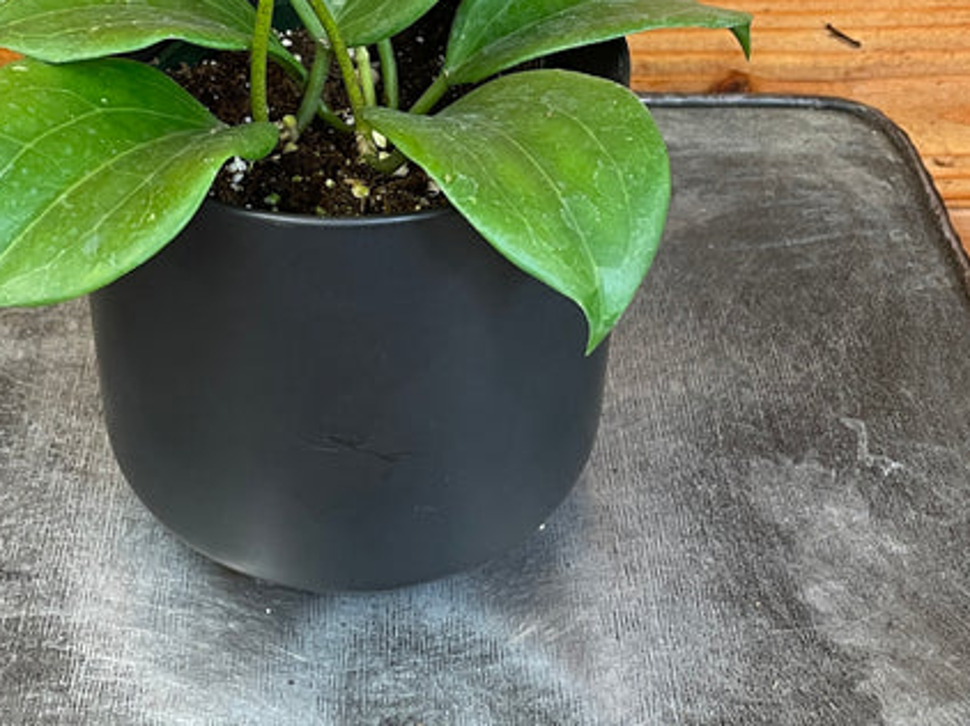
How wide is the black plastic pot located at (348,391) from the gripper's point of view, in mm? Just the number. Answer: 127
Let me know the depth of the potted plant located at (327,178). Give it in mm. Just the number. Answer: 661
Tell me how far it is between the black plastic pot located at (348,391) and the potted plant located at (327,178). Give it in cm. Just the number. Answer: 5.8
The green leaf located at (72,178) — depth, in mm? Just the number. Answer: 609
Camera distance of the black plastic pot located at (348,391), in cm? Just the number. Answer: 63.6
